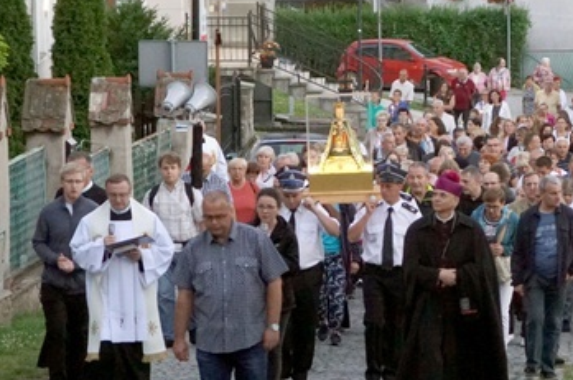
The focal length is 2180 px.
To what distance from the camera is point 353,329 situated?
66.6 ft

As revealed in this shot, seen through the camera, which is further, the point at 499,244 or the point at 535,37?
the point at 535,37

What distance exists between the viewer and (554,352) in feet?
57.2

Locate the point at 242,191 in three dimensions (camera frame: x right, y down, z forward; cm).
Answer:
(-37, 1, 1848)

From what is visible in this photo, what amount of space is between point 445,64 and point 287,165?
113ft

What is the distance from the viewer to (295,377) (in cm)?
1644

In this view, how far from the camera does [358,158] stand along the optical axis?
18681mm

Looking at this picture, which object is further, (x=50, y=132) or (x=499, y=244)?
(x=50, y=132)

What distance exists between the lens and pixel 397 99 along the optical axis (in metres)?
39.1

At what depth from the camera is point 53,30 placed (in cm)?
3506

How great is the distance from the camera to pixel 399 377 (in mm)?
14513

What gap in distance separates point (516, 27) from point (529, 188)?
1621 inches

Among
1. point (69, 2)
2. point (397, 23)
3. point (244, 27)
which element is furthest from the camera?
point (397, 23)

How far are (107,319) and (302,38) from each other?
39775 mm

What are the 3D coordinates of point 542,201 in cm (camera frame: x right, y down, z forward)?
(204, 9, 1732)

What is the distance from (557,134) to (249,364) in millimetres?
16431

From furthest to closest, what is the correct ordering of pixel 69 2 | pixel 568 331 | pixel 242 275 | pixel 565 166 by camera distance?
1. pixel 69 2
2. pixel 565 166
3. pixel 568 331
4. pixel 242 275

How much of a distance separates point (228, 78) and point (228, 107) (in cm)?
267

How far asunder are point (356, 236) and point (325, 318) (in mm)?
2295

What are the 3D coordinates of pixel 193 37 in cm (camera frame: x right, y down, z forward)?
(-174, -287, 4093)

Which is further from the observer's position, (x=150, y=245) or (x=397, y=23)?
(x=397, y=23)

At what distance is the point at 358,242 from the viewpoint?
59.2 feet

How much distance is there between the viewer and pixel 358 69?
51075 mm
